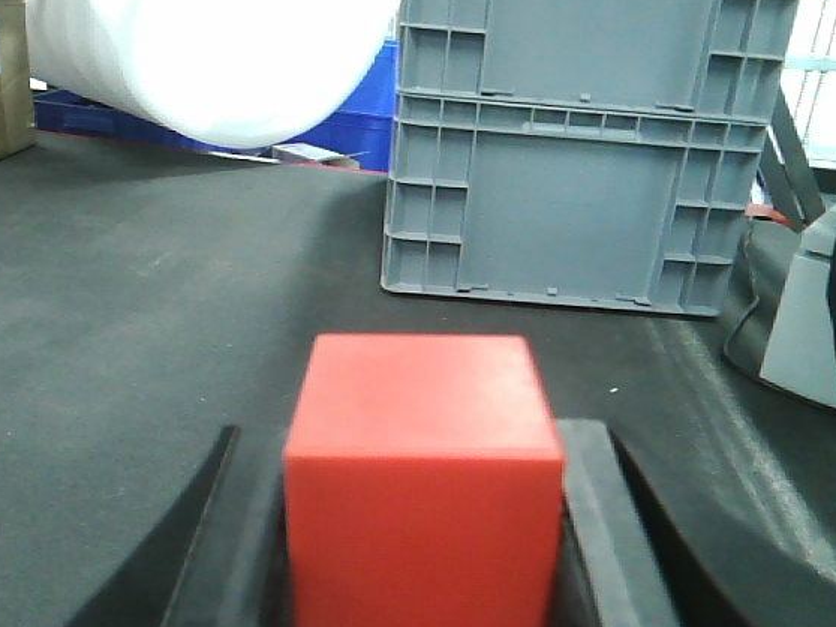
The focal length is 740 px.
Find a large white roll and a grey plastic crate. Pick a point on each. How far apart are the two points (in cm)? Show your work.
Large white roll: pixel (226, 39), depth ≈ 120.0 cm
Grey plastic crate: pixel (600, 21), depth ≈ 75.6 cm
Difference across the image ≈ 50.2 cm
Depth difference = 120.0 - 75.6 = 44.4 cm
Distance = sqrt(difference across the image^2 + depth difference^2) = sqrt(50.2^2 + 44.4^2) = 67.0 cm
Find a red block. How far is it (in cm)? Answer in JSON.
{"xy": [423, 452], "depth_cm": 8.5}
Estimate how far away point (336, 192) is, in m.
1.245
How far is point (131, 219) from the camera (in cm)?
102.4
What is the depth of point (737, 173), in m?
0.805
